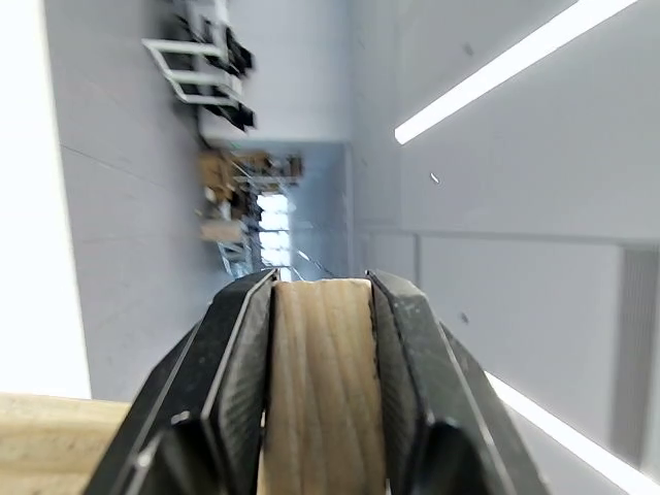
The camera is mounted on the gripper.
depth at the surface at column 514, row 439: 74 millimeters
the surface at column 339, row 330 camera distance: 83 millimeters
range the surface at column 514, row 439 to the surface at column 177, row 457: 83 millimeters
